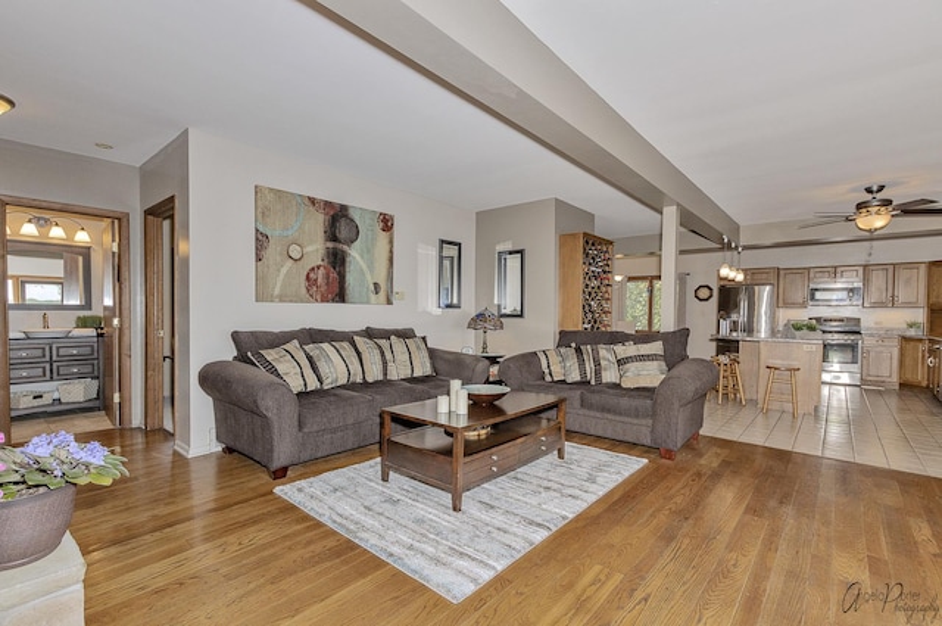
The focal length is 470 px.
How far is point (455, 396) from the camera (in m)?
3.01
